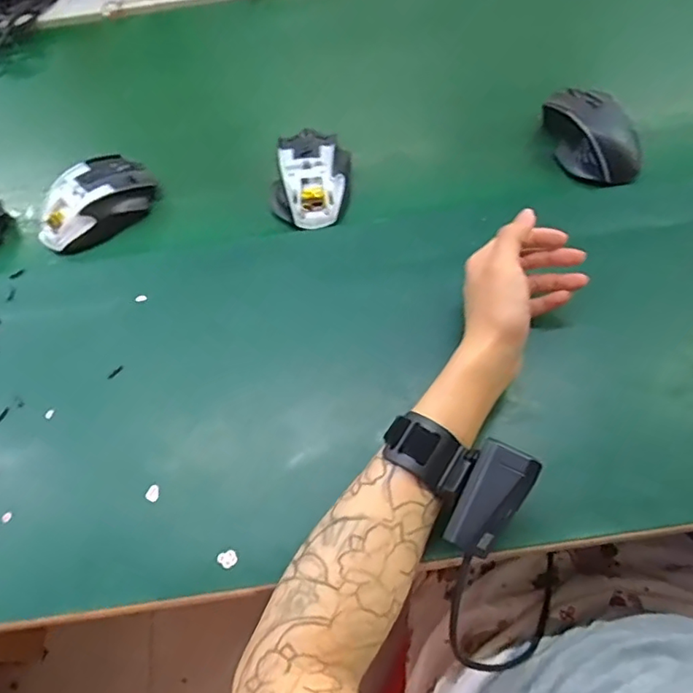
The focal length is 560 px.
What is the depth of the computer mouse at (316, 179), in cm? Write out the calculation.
Opposite edges: (310, 129), (310, 230)
True size ≈ 9.7 cm
Size in pixels = 230 − 129 = 101 px
Depth = focal length × true size ÷ size in pixels = 560 × 9.7 ÷ 101 = 53.8 cm
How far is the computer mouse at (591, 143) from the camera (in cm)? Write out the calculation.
Opposite edges: (544, 131), (636, 131)
True size ≈ 8.9 cm
Size in pixels = 636 − 544 = 92 px
Depth = focal length × true size ÷ size in pixels = 560 × 8.9 ÷ 92 = 54.2 cm
